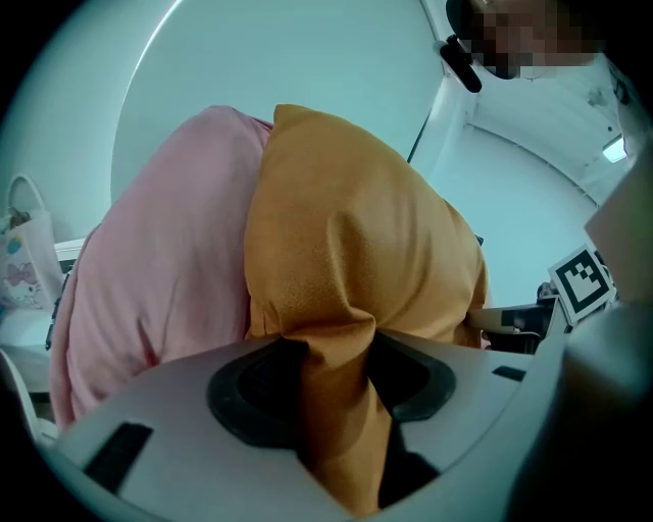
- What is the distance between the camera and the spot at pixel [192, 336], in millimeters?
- 97 mm.
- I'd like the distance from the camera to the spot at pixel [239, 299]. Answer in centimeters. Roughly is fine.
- 15 cm.
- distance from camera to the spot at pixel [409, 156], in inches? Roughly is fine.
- 46 in.
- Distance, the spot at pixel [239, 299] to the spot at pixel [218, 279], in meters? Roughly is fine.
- 0.03 m.
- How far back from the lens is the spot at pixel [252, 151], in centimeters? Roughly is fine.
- 16 cm.
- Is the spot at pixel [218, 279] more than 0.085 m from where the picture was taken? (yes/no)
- Yes.
